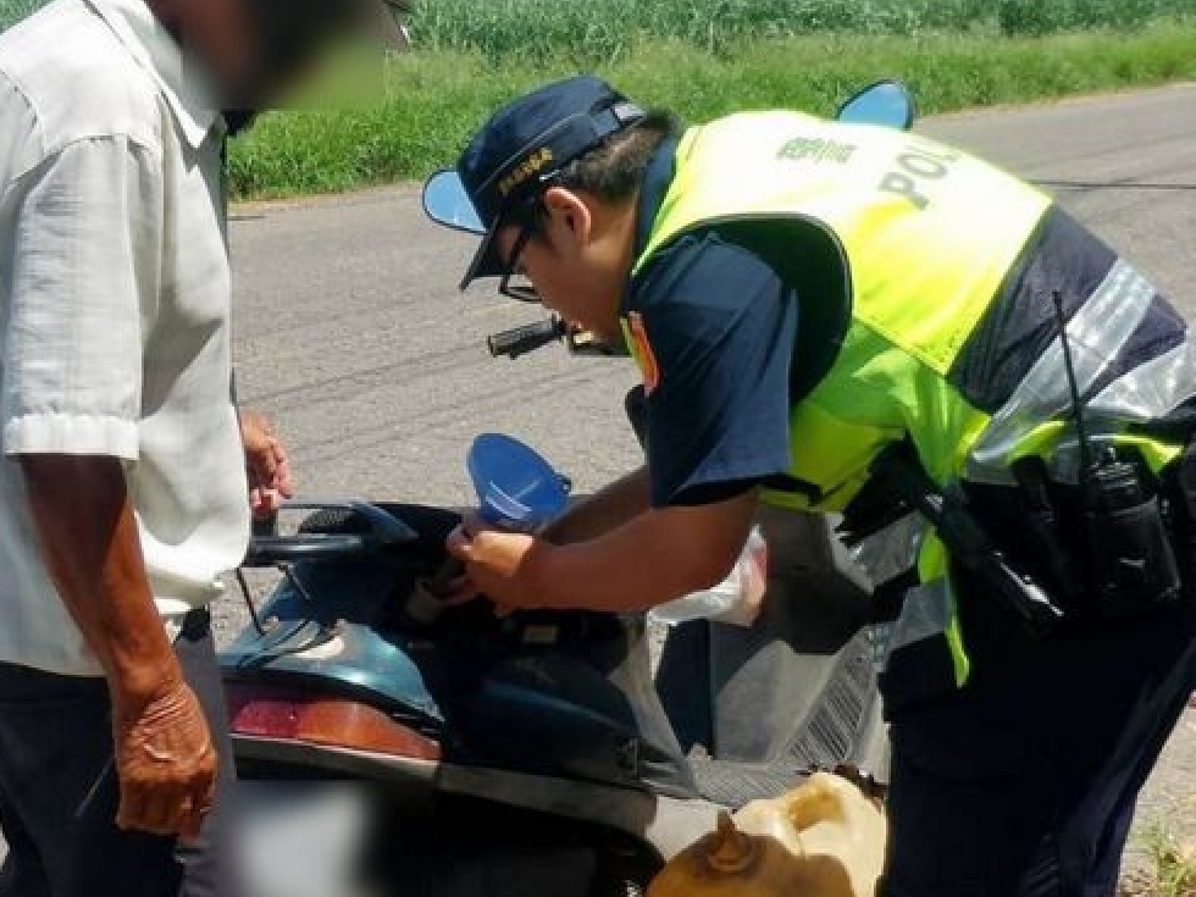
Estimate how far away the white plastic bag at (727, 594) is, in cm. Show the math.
Opposite edges: (654, 622), (762, 535)
Actual span ≈ 24.3 cm
Span in the image = √((762 - 654)² + (622 - 535)²) = 139 px
Focal length ≈ 1970 px
Depth = focal length · actual span / span in the image = 1970 · 24.3 / 139 = 344.4 cm
